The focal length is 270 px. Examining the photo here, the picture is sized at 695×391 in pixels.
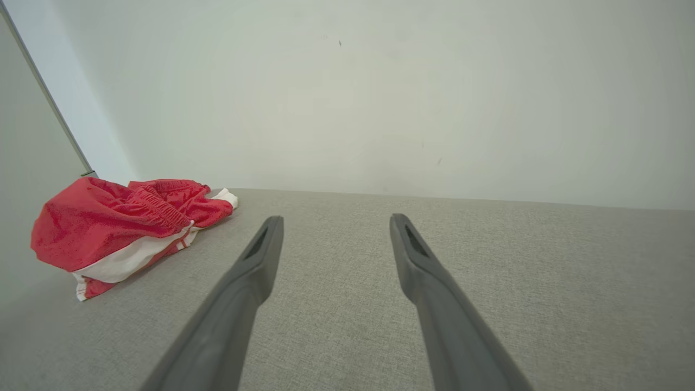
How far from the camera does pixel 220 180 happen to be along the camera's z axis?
0.85 meters

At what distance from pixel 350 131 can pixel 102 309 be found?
0.51 m

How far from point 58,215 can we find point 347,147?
489 millimetres

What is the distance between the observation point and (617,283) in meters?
0.21

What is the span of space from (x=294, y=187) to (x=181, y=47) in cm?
46.5

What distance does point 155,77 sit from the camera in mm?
757

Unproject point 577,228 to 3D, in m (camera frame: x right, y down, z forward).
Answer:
(0.248, 0.013, 0.279)

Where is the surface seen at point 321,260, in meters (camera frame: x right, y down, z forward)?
(-0.029, 0.048, 0.288)

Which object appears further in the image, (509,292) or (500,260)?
(500,260)

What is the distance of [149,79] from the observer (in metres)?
0.77

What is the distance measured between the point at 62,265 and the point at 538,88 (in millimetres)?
693

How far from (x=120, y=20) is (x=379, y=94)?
2.618 ft

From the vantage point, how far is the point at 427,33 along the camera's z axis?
0.45 m

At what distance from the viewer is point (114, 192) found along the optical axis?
0.35 m

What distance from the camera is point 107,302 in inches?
11.63

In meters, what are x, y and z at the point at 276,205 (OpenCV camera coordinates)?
(-0.122, -0.020, 0.445)

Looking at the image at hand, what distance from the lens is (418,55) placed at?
1.546 ft

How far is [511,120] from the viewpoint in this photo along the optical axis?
1.505ft

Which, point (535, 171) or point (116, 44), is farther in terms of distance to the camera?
point (116, 44)

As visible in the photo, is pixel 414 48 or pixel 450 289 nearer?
pixel 450 289

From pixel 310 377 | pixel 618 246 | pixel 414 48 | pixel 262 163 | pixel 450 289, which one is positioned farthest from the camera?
pixel 262 163

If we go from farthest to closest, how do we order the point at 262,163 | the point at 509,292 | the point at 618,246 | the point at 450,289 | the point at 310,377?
1. the point at 262,163
2. the point at 618,246
3. the point at 509,292
4. the point at 310,377
5. the point at 450,289

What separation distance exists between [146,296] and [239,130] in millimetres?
545
